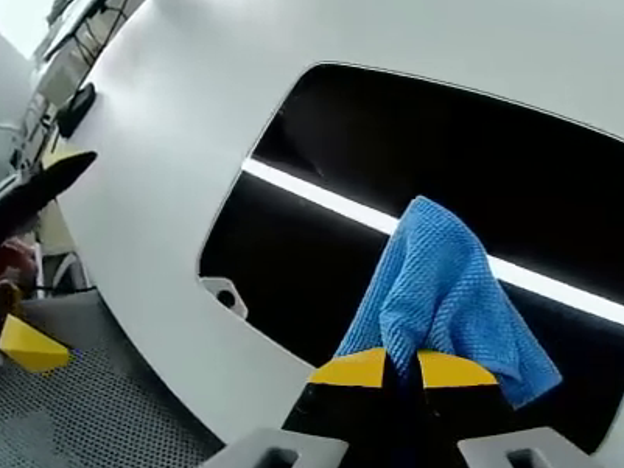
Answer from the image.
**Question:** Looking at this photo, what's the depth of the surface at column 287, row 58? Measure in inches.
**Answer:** Around 8.9in.

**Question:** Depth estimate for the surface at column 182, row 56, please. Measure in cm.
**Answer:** Its depth is about 30.3cm.

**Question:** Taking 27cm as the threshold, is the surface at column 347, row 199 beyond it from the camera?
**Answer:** no

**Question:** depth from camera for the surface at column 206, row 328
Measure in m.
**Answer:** The depth is 0.187m.

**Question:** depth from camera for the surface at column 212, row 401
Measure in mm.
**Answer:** It's about 173mm away.

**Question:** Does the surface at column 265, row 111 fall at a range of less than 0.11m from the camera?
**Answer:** no

